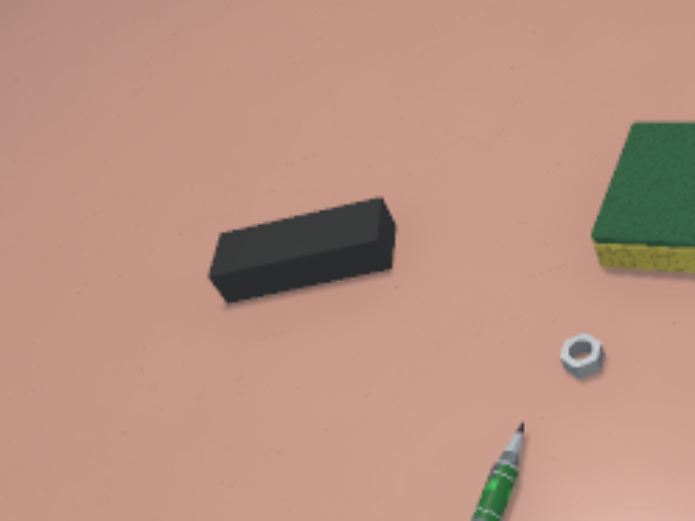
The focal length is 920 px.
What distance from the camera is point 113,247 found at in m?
0.689

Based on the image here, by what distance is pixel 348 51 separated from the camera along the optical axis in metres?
0.762

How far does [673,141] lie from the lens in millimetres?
501

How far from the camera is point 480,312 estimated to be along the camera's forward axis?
1.660ft

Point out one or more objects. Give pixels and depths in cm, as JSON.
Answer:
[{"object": "nut", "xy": [578, 348], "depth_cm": 45.6}, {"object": "sponge", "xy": [668, 197], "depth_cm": 47.3}]

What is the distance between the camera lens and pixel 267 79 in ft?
2.556

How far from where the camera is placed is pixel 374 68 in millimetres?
730

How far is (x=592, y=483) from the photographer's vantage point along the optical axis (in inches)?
15.96
